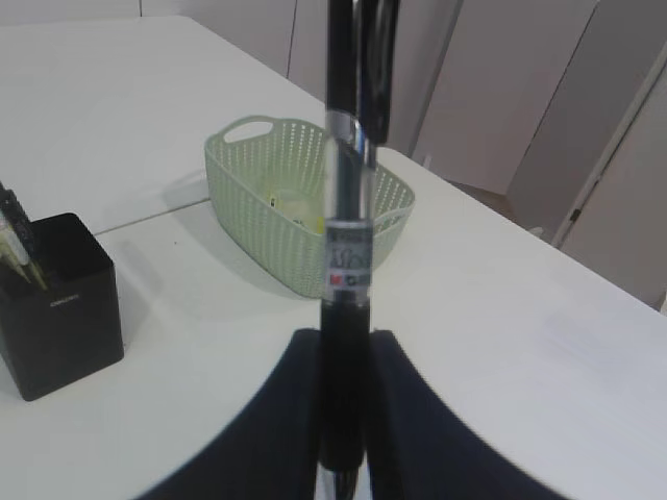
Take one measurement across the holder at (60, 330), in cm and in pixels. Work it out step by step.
Actual span ≈ 12.4 cm
Opposite edges: (47, 219), (65, 384)
Span in pixels = √((65 − 47)² + (384 − 219)²) = 166 px
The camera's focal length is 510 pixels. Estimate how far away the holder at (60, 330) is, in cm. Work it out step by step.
Depth = focal length × actual span / span in pixels = 510 × 12.4 / 166 = 38.1 cm
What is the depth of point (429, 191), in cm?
71.2
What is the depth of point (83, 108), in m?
0.72
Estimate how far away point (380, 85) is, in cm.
10.4
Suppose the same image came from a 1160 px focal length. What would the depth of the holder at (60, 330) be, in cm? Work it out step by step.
Depth = focal length × actual span / span in pixels = 1160 × 12.4 / 166 = 86.7 cm
